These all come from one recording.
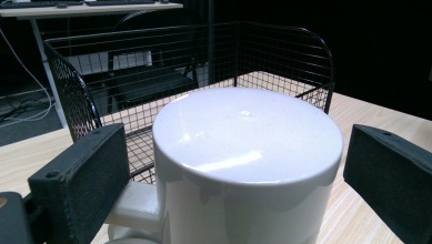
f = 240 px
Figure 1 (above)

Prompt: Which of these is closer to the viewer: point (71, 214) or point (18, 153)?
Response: Pretty sure it's point (71, 214).

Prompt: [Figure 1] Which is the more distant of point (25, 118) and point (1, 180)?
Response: Farther: point (25, 118)

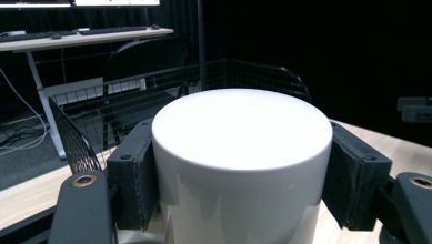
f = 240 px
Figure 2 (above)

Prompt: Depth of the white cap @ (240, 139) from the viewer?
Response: I'd estimate 71 mm.

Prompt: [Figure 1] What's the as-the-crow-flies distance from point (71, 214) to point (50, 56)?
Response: Roughly 257 mm in a straight line.

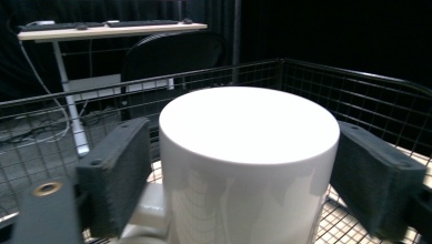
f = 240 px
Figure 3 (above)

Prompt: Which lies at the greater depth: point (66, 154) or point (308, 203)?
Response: Point (66, 154) is the farther one.

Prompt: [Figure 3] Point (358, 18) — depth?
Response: The depth is 1018 mm.

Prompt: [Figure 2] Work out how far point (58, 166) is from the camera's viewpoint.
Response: It's 1507 mm away.

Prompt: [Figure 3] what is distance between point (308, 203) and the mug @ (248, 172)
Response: 24 mm

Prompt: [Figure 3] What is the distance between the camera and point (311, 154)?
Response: The depth is 63 mm.

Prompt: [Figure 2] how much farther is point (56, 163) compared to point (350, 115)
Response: 337 mm farther.

